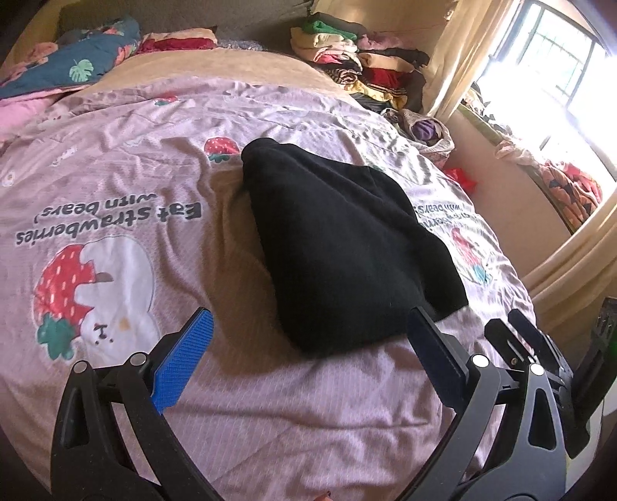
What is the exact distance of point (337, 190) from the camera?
0.854 feet

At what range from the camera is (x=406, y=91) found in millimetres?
1481

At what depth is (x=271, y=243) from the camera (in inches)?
8.06

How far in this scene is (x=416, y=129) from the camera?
1299mm

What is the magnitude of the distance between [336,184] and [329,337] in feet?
0.584

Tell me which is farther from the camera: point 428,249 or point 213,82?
point 213,82

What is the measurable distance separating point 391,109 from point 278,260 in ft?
5.654

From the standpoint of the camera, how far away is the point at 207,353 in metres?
0.160

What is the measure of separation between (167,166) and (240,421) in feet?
0.990

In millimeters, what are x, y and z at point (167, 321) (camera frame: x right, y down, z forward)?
(-116, 63, 164)

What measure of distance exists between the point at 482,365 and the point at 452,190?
597mm

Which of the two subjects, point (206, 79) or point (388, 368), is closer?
point (388, 368)

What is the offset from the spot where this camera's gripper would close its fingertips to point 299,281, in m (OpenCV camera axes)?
(-0.006, -0.009, 0.037)

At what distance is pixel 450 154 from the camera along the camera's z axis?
1485 millimetres

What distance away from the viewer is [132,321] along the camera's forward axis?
151 millimetres

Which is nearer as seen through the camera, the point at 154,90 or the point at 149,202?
the point at 149,202

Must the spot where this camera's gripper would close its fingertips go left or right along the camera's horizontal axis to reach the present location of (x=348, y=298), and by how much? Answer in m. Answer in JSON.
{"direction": "right", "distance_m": 0.028}

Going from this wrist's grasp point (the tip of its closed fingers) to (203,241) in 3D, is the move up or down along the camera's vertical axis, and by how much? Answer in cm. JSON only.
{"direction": "up", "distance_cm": 3.9}

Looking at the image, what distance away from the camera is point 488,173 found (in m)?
1.256

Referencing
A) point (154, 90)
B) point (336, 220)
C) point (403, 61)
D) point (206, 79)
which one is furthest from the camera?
point (403, 61)

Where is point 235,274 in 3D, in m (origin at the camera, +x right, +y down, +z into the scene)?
(-0.066, 0.026, 0.206)

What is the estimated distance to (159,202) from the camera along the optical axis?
22.7 cm

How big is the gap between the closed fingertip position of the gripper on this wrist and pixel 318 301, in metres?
0.027

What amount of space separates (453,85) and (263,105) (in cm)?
161.7

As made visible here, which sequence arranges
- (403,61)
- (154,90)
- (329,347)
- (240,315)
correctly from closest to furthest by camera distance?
(329,347), (240,315), (154,90), (403,61)

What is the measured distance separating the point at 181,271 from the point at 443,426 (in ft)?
0.999

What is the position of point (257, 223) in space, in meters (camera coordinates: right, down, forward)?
(-0.052, -0.022, 0.237)
